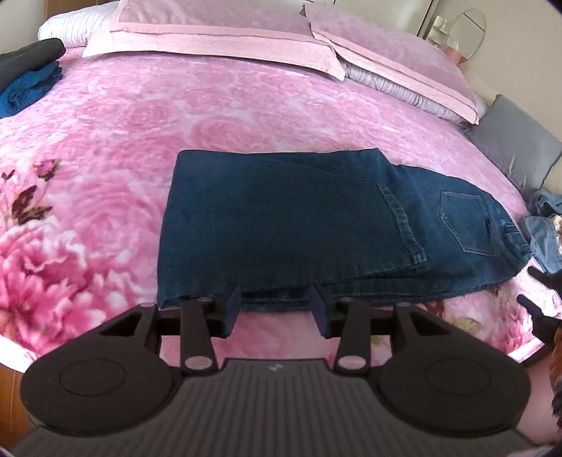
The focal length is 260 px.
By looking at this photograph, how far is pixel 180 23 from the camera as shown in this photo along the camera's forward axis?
509 millimetres

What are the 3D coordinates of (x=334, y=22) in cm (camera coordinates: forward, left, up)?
(63.9, -19.1, 64.9)

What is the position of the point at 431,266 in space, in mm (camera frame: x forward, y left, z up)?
(267, -183, -49)

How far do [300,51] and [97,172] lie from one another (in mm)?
616

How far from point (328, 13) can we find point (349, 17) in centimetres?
7.8

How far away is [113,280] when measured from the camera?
0.185 metres

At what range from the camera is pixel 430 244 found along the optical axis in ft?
0.958

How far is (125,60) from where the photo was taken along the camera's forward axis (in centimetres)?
52.1

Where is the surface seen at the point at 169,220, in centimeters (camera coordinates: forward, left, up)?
(22.1, 9.4, 0.4)

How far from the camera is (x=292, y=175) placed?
0.967 ft

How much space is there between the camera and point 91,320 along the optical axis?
6.23 inches

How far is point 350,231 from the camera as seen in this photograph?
26.4cm

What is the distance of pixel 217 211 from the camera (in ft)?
0.785

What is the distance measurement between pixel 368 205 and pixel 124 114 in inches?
15.49

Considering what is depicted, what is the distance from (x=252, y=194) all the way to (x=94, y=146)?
23.6 cm

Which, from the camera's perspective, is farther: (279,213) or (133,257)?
(279,213)

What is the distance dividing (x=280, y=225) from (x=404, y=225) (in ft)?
0.534

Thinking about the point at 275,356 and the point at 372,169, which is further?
the point at 372,169

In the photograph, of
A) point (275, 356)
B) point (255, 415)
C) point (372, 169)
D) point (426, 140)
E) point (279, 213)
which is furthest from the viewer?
point (426, 140)

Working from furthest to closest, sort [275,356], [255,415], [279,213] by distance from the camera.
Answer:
1. [279,213]
2. [275,356]
3. [255,415]

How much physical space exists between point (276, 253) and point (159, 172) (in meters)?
0.169

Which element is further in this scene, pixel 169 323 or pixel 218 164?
pixel 218 164

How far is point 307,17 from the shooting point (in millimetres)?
664
